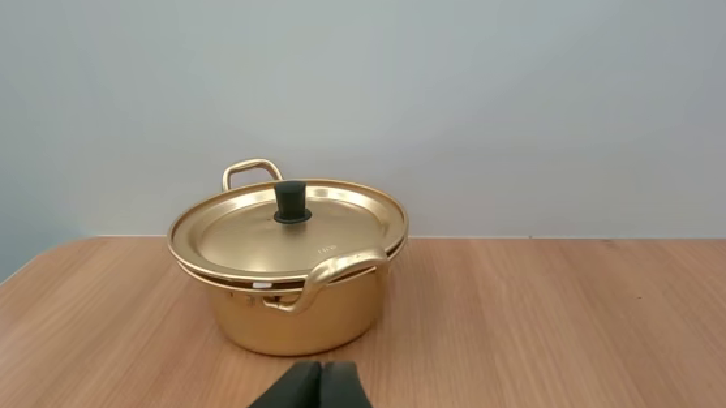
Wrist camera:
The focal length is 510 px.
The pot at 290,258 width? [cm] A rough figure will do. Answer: 15 cm, roughly.
